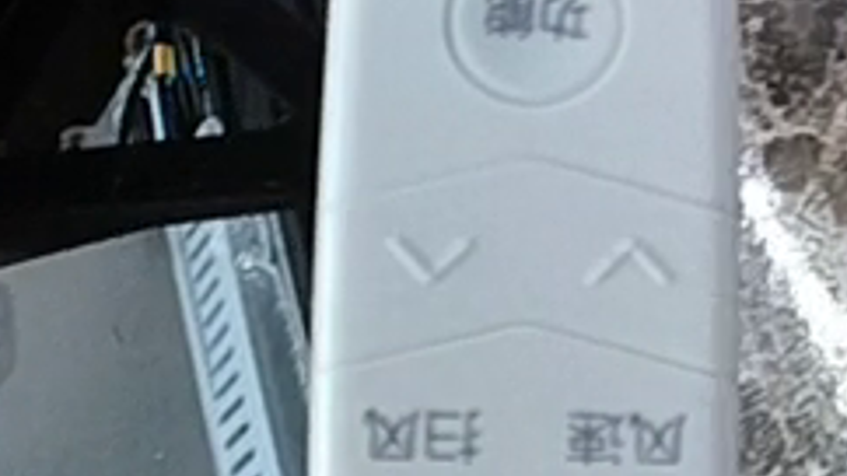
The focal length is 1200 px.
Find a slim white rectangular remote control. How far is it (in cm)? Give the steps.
Pixel: (523, 407)
Edges: (329, 77), (735, 81)
Apparent size = sqrt((735 - 329)**2 + (81 - 77)**2) = 406 px
Physical size ~ 2.8 cm
Depth = focal length * physical size / apparent size = 1200 * 2.8 / 406 = 8.3 cm
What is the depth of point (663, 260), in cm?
7.8
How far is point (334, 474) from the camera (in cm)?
7.8
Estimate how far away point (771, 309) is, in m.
0.289
